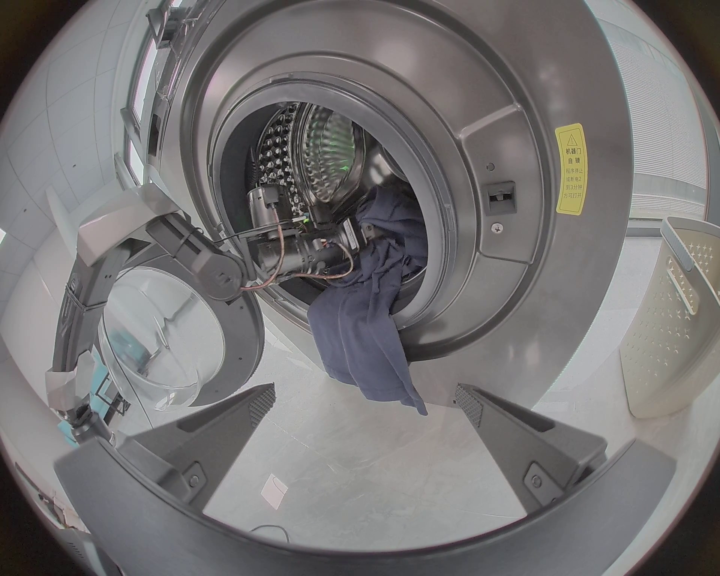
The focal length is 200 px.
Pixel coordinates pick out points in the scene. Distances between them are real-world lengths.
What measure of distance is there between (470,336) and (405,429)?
0.351 metres

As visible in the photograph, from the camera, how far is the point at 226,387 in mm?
364

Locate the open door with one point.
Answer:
(161, 336)

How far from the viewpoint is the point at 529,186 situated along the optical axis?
8.7 cm

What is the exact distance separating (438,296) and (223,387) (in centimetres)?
48.7

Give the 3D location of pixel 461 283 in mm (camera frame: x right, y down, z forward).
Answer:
(90, -4, 164)

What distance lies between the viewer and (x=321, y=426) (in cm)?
49.1

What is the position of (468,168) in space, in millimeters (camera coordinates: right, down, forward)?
(68, -76, 103)

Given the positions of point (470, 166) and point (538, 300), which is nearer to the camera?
point (470, 166)

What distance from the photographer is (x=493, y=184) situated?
0.329 feet

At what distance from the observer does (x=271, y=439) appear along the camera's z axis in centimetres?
50.3

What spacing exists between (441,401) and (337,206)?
1.803 ft

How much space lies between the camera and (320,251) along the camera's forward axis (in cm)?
24.2

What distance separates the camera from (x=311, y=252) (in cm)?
23.5

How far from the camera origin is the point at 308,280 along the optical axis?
1.201ft

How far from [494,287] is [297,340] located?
1.504 feet

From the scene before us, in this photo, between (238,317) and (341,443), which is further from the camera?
(341,443)

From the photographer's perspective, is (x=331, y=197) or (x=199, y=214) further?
(x=331, y=197)
